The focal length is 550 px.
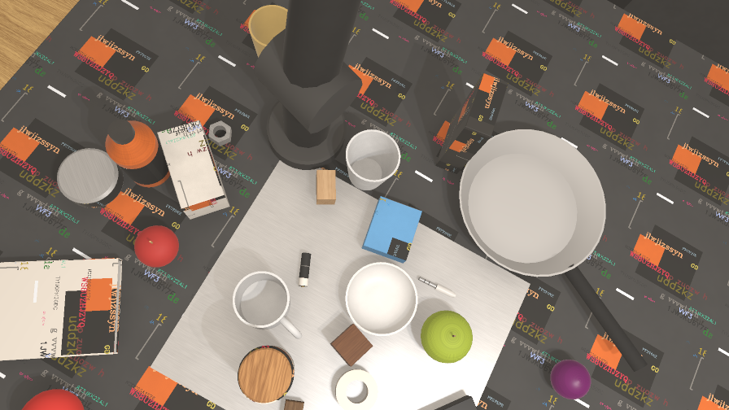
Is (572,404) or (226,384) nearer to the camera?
(226,384)

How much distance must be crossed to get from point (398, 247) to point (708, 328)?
0.528 meters

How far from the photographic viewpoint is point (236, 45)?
91.6cm

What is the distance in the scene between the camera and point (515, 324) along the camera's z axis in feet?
2.802

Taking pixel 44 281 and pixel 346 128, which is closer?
pixel 44 281

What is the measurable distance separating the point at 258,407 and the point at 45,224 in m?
0.413

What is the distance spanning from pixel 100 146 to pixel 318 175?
34.1 centimetres

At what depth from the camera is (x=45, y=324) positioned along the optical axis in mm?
758

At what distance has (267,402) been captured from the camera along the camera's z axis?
0.645 m

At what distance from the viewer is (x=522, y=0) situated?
100.6cm

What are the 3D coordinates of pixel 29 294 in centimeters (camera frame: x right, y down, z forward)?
(-46.8, 12.4, 76.5)

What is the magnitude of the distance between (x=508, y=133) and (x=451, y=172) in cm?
11.0

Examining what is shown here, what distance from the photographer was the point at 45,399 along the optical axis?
697mm

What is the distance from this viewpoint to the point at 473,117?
0.747 m

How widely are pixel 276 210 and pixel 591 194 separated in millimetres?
509

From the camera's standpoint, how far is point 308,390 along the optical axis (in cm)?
79.3

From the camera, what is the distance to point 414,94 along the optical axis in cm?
93.2

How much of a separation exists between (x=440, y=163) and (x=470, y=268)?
0.570 ft

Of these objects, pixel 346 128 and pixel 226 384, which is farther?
pixel 346 128

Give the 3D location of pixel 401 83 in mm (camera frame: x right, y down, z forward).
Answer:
(63, -208, 935)

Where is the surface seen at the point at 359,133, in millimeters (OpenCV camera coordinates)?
(-8, -105, 809)
